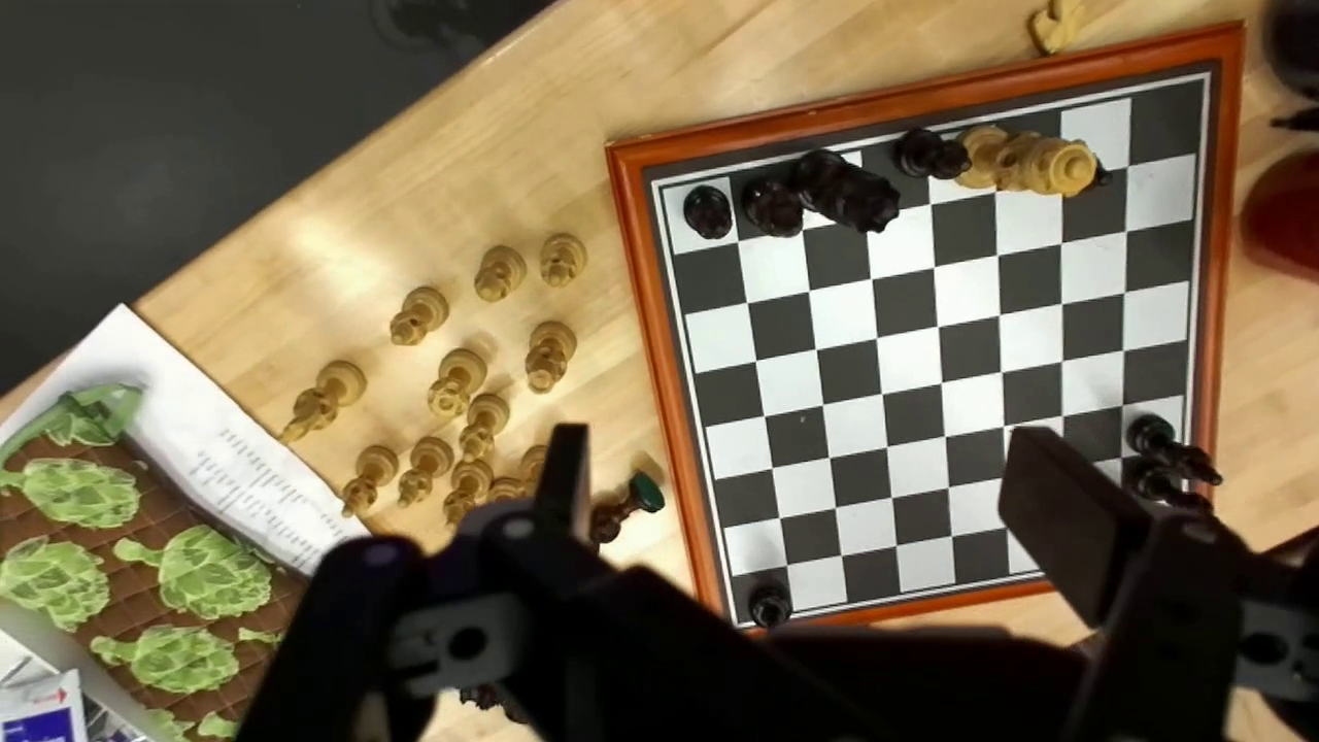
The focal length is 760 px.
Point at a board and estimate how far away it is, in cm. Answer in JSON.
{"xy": [912, 362], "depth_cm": 49.1}
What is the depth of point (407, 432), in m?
0.519
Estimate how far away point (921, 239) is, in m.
0.465
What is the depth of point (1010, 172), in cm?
39.1
